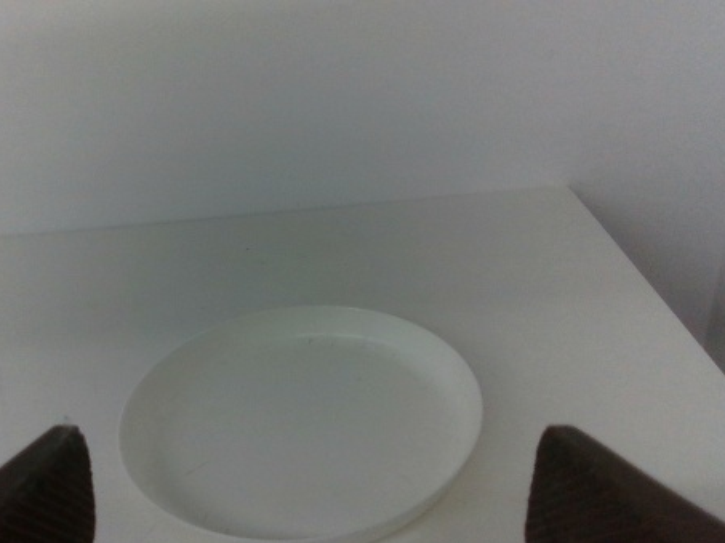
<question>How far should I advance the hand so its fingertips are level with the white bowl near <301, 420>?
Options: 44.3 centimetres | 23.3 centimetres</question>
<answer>23.3 centimetres</answer>
